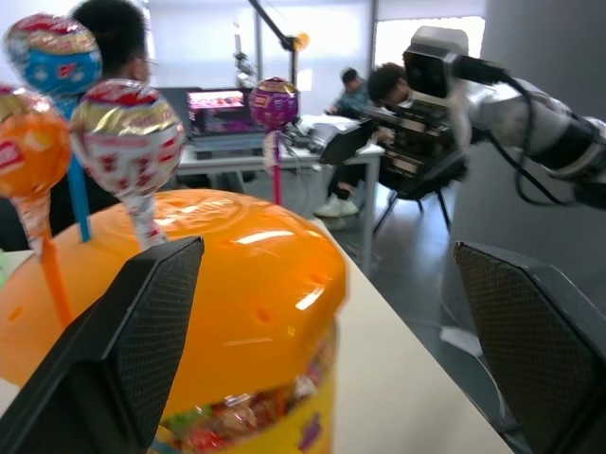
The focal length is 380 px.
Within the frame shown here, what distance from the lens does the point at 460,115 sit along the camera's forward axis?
292mm

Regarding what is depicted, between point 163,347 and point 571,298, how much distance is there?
3.03 inches

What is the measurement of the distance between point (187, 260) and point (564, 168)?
402mm

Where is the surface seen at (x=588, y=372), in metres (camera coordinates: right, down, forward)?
(0.045, 0.022, 0.057)

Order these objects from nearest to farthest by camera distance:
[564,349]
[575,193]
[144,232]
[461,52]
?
[564,349] < [144,232] < [461,52] < [575,193]

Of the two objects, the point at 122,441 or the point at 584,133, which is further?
the point at 584,133

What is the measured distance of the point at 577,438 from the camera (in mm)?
60

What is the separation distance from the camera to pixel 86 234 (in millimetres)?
163

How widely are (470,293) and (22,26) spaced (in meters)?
0.175

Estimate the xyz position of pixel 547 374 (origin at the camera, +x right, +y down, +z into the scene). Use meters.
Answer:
(0.044, 0.026, 0.065)

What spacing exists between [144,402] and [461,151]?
285 mm

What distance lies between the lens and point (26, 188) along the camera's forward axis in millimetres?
127

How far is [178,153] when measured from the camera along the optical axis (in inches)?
4.90

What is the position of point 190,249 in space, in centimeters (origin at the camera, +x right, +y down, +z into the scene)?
(-2.8, 0.5, 9.3)

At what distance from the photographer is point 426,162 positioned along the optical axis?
0.960 feet

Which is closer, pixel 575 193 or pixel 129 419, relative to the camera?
pixel 129 419

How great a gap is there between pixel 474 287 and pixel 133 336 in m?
0.078

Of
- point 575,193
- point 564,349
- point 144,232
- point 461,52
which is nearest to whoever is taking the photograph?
point 564,349

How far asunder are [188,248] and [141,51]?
0.960m

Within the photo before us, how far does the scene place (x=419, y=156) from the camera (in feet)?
0.978

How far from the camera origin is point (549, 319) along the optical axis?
0.212ft

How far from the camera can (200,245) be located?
10.2 centimetres

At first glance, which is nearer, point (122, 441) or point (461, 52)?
point (122, 441)
